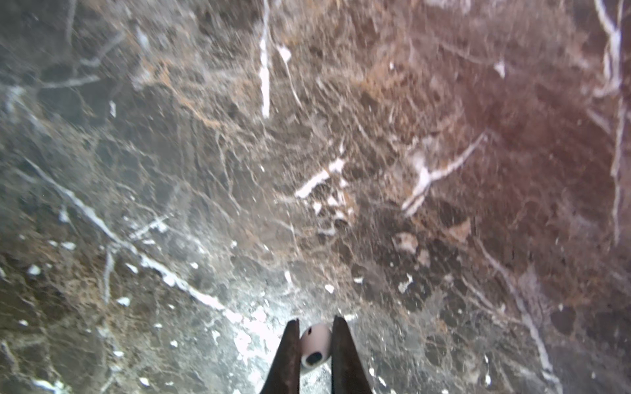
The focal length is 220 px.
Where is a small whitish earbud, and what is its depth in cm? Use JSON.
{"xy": [315, 344], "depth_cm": 8.2}
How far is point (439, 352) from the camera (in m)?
0.148
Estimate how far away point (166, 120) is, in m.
0.154
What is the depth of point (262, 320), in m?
0.153
